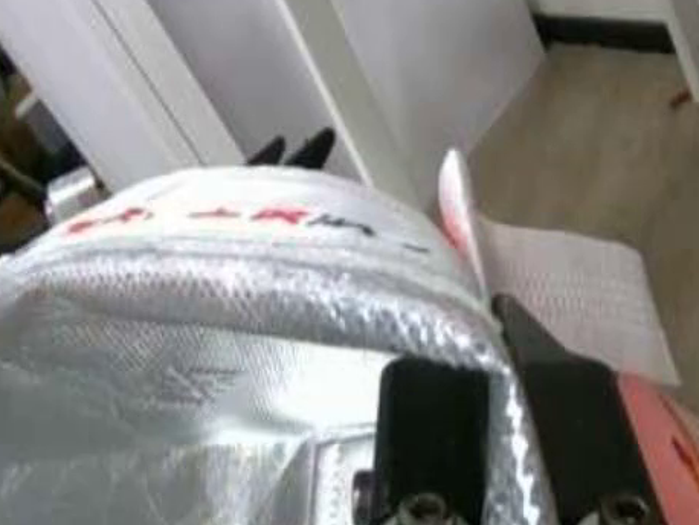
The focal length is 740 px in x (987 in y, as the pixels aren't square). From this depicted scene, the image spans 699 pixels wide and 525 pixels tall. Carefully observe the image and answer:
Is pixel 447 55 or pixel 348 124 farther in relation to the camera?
pixel 447 55

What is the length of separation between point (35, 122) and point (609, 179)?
280.7cm

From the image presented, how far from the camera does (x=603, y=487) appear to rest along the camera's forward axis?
0.102 m

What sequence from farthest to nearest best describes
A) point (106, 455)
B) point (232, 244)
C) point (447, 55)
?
point (447, 55), point (106, 455), point (232, 244)

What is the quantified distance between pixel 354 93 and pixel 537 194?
0.514m

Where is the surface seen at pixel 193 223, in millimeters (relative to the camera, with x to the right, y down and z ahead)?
(-29, -5, 145)

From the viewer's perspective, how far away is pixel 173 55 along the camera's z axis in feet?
3.682

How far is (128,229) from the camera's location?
14.9cm

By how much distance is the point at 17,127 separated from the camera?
340.6 cm

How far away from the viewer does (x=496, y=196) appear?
1370 mm

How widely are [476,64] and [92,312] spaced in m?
1.400

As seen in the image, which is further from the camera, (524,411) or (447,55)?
(447,55)

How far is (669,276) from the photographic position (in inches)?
38.97

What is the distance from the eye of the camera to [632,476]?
10.3cm

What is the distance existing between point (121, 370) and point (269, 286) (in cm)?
5.9

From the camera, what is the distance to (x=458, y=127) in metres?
1.495

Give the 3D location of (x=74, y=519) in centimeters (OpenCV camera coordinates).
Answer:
(-7.0, 5.0, 19.6)

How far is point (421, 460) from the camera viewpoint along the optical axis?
4.25 inches

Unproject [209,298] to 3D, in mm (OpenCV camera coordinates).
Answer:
(-25, 5, 135)

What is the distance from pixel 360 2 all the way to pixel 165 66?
0.402 metres

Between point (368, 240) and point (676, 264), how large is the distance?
0.973 metres

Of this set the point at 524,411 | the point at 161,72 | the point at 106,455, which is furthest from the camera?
the point at 161,72
